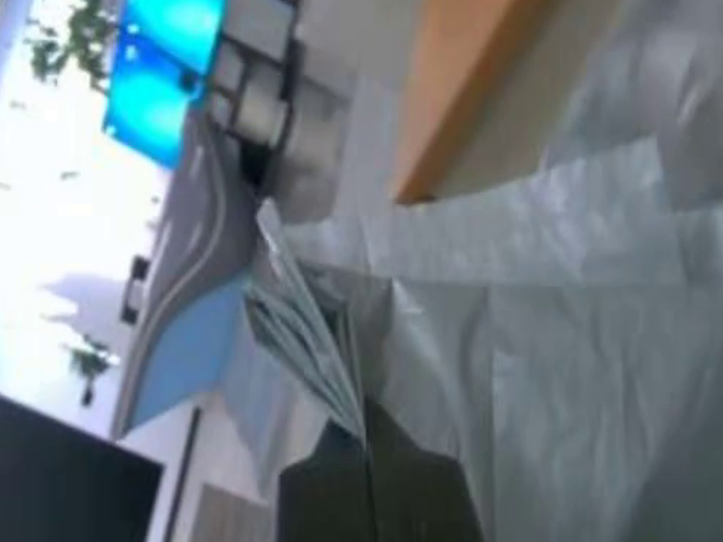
Question: farther from camera: the spot at pixel (x=332, y=5) or the spot at pixel (x=440, y=96)?
Answer: the spot at pixel (x=332, y=5)

Question: Please verify whether the lens is less than 0.71 m from the spot at pixel (x=504, y=119). Yes or no?
Answer: yes

Question: Tell me how far it is between the spot at pixel (x=531, y=149) and the spot at pixel (x=504, y=119). (in m)
Answer: ~0.027 m

Question: Say the depth of the spot at pixel (x=500, y=96). (in m)
Answer: ~0.479 m

